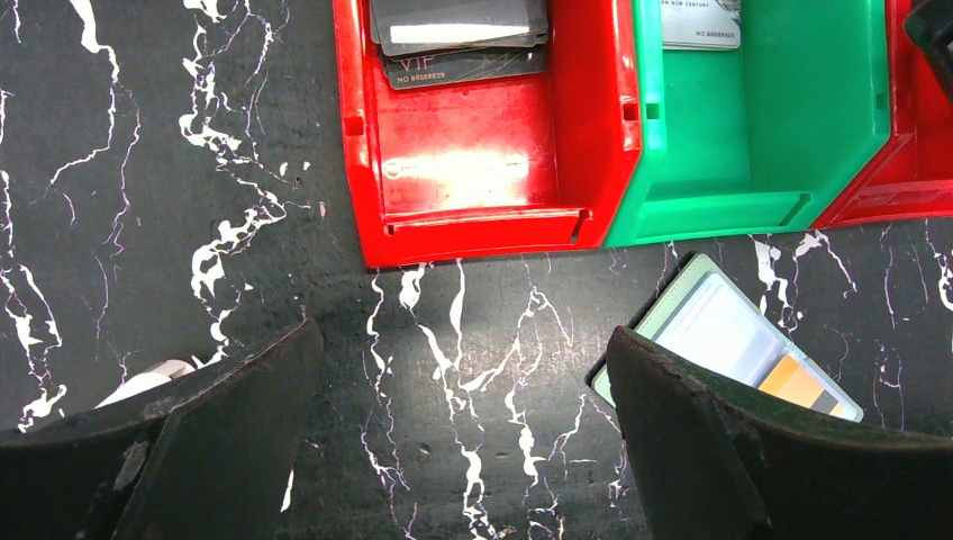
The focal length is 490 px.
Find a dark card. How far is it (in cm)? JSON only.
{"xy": [474, 64], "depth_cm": 25.8}
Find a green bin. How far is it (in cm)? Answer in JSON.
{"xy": [765, 113], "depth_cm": 27.4}
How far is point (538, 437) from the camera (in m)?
0.283
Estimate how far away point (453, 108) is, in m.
0.264
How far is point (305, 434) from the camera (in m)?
0.263
